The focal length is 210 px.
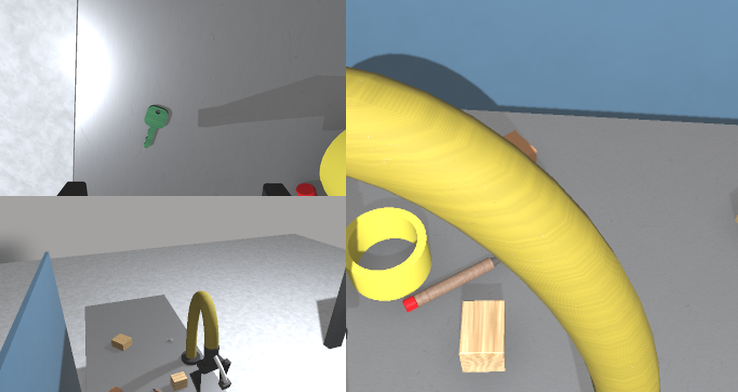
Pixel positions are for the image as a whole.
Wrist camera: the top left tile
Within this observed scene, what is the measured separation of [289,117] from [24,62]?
1.07 meters

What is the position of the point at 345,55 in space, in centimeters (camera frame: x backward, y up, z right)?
(-15.4, 3.1, 12.8)

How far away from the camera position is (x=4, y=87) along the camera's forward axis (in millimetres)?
949

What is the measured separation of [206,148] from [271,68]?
0.09 m

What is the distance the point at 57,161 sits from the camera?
1.05m

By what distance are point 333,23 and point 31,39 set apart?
1.04 metres

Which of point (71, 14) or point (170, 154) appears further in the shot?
point (71, 14)

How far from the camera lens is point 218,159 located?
7.25 inches

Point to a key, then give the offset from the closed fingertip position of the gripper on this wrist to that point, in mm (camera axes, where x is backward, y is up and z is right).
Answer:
[154, 121], offset (-65, 30, -16)

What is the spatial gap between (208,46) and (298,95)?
0.08 m

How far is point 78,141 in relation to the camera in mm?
186

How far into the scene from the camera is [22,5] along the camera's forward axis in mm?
843

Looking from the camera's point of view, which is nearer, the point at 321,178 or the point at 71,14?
the point at 321,178

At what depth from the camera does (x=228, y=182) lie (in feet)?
0.63

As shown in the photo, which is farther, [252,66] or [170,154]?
[170,154]

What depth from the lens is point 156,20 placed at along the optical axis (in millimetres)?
153

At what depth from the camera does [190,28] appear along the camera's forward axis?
15.4cm

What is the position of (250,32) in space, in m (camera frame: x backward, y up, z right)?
(-0.153, 0.048, 0.057)
